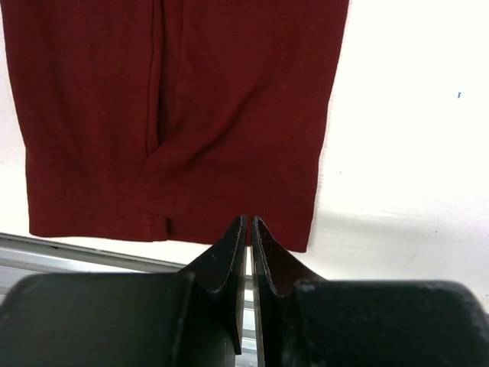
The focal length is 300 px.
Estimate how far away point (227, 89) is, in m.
0.21
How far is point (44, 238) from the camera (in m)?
0.26
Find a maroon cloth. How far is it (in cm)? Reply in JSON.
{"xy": [172, 115], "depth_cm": 21.7}
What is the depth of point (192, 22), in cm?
20.1
